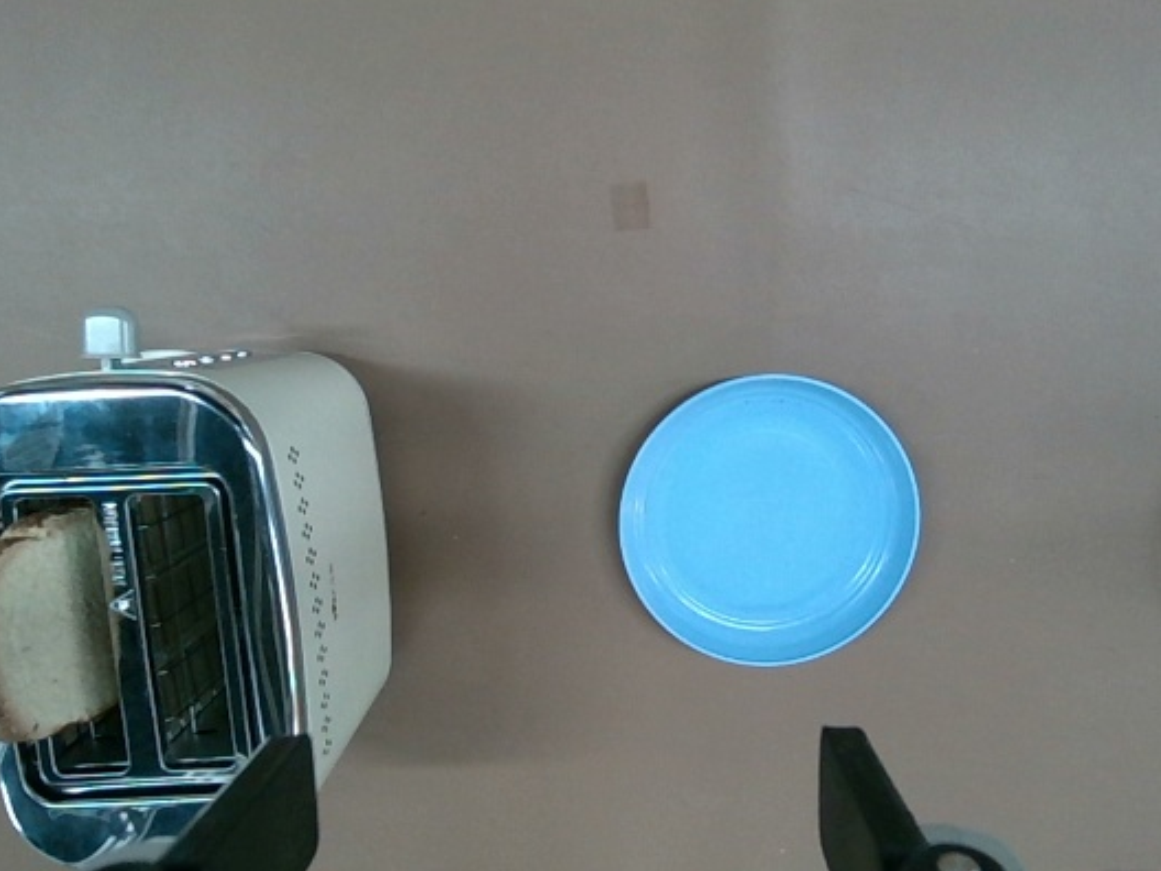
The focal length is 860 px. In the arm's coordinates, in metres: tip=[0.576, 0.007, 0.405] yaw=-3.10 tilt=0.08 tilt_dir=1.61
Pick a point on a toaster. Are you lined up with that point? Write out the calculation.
Toaster: at (220, 465)
Going straight down, the gripper lands at: (612, 413)
Error right in the picture ~ -0.176 m
Error up in the picture ~ 0.007 m, ignoring height (the point only appears below the landing spot because of the viewpoint)
Picture right, in the arm's axes = (cos(yaw), sin(yaw)) = (cos(-3.10), sin(-3.10)) = (-0.999, -0.042)
Picture up, in the arm's axes = (-sin(yaw), cos(yaw)) = (0.042, -0.999)
Move = error right * picture right + error up * picture up = -0.176 * (-0.999, -0.042) + 0.007 * (0.042, -0.999) = (0.176, 0.000) m
New position = tip + move = (0.576, 0.007) + (0.176, 0.000) = (0.752, 0.007) m
Length of the move = sqrt(0.176**2 + 0.000**2) = 0.176 m
Lined up (within 0.02 m)? 0.176 >= 0.02, so no
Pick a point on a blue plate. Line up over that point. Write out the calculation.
Blue plate: at (768, 502)
Going straight down, the gripper lands at: (612, 413)
Error right in the picture ~ 0.104 m
Error up in the picture ~ -0.061 m
Picture right, in the arm's axes = (cos(yaw), sin(yaw)) = (cos(-3.10), sin(-3.10)) = (-0.999, -0.042)
Picture up, in the arm's axes = (-sin(yaw), cos(yaw)) = (0.042, -0.999)
Move = error right * picture right + error up * picture up = 0.104 * (-0.999, -0.042) + (-0.061) * (0.042, -0.999) = (-0.106, 0.057) m
New position = tip + move = (0.576, 0.007) + (-0.106, 0.057) = (0.470, 0.064) m
Length of the move = sqrt((-0.106)**2 + 0.057**2) = 0.120 m
Lined up before moving (within 0.02 m)? 0.120 >= 0.02, so no
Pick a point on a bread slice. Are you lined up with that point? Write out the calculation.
Bread slice: at (27, 625)
Going straight down, the gripper lands at: (612, 413)
Error right in the picture ~ -0.258 m
Error up in the picture ~ -0.058 m
Picture right, in the arm's axes = (cos(yaw), sin(yaw)) = (cos(-3.10), sin(-3.10)) = (-0.999, -0.042)
Picture up, in the arm's axes = (-sin(yaw), cos(yaw)) = (0.042, -0.999)
Move = error right * picture right + error up * picture up = -0.258 * (-0.999, -0.042) + (-0.058) * (0.042, -0.999) = (0.255, 0.069) m
New position = tip + move = (0.576, 0.007) + (0.255, 0.069) = (0.831, 0.076) m
Length of the move = sqrt(0.255**2 + 0.069**2) = 0.264 m
Lined up (within 0.02 m)? 0.264 >= 0.02, so no
